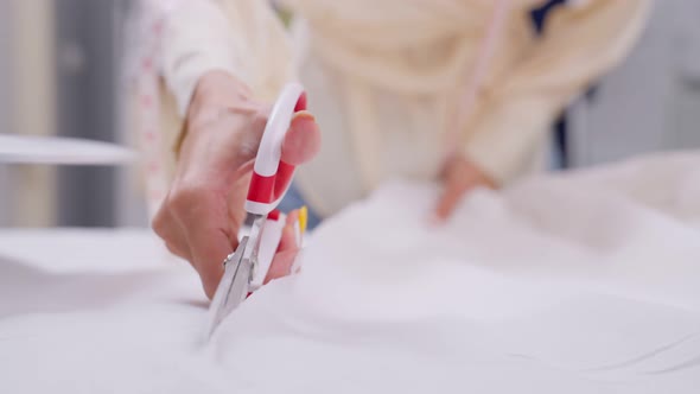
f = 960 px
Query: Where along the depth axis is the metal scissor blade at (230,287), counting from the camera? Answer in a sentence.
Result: The metal scissor blade at (230,287) sits about 44.7 centimeters away.
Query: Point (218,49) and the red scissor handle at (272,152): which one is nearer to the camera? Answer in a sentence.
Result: That would be the red scissor handle at (272,152).
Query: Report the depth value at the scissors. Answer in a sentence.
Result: It's 43.9 centimeters away.
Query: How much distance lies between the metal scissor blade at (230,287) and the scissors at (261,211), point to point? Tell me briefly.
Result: Straight line: 3.9 centimeters.
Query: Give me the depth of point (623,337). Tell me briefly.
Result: Roughly 46.6 centimeters.
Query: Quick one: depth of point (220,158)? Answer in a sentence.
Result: Its depth is about 47.1 centimeters.
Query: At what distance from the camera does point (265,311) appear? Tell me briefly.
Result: Estimated at 46.2 centimeters.
